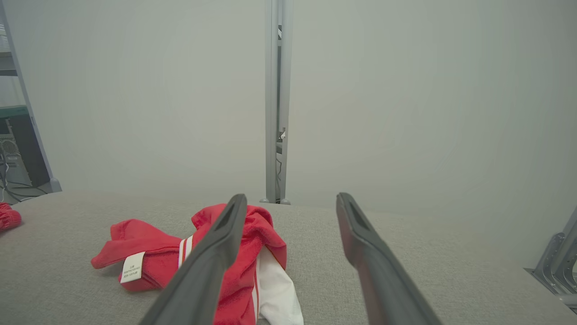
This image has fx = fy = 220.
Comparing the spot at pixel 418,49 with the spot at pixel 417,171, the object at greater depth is the spot at pixel 417,171.
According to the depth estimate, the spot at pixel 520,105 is 604 mm from the camera.
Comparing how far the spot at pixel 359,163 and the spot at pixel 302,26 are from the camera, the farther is the spot at pixel 359,163.
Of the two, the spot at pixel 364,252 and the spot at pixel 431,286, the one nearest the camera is the spot at pixel 364,252.
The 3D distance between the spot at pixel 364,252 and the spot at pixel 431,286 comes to 297 mm.
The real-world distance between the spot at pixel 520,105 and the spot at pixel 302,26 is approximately 662 mm.
